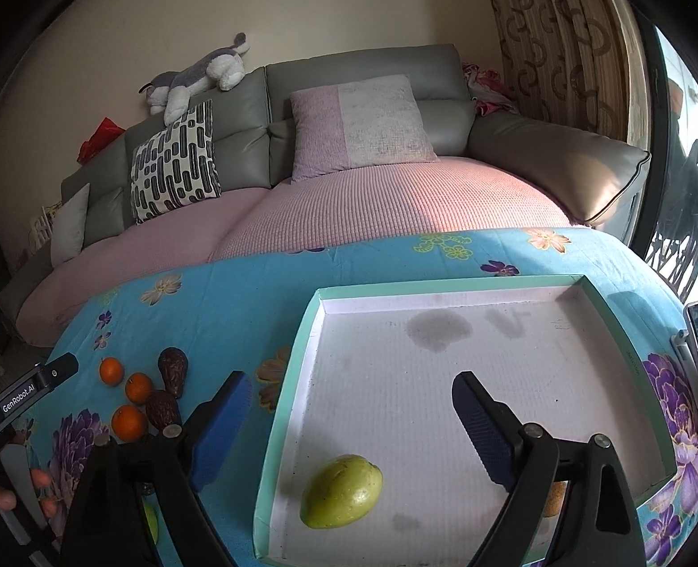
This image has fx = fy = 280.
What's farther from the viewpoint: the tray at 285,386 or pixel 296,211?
pixel 296,211

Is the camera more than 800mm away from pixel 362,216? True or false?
False.

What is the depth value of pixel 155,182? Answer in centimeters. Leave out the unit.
72.3

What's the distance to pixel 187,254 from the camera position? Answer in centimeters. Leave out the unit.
51.3

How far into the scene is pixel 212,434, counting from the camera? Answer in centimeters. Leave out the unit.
6.8

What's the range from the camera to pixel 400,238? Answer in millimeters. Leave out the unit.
376

